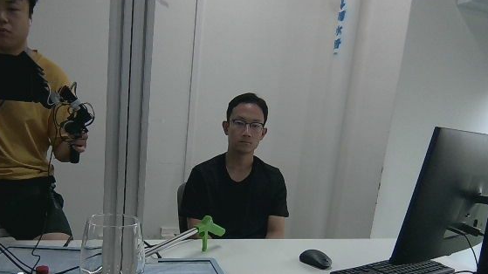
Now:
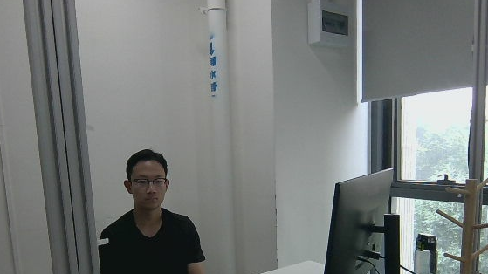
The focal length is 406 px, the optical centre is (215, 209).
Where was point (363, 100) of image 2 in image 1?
out of view
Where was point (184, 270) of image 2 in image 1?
[264, 221]
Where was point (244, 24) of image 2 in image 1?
out of view
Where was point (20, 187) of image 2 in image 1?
hidden
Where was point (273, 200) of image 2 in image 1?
[378, 173]
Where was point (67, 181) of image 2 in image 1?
[129, 44]
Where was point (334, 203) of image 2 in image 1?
[429, 149]
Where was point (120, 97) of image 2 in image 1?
[239, 45]
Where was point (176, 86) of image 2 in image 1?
[299, 41]
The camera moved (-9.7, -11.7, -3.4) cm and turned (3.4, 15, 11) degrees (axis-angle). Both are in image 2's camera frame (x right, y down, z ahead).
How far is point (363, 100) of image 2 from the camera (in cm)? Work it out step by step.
Match in image 1: out of view, so can't triangulate
Depth by eye: about 273.9 cm
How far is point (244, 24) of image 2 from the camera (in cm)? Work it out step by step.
Match in image 1: out of view, so can't triangulate
Depth by eye: about 241.6 cm
